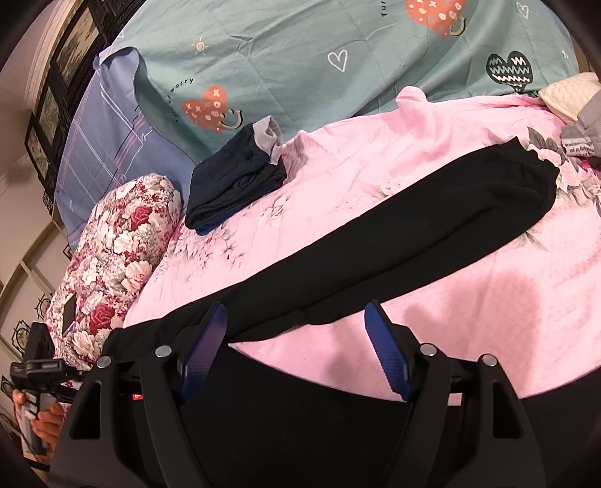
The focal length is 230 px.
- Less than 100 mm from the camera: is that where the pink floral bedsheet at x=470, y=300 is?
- No.
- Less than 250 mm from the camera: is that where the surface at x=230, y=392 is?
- Yes.
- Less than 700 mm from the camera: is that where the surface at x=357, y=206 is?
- Yes.
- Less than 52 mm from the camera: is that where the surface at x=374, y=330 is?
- No.
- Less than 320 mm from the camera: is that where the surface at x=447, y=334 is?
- Yes.
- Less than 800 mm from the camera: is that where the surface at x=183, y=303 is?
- Yes.
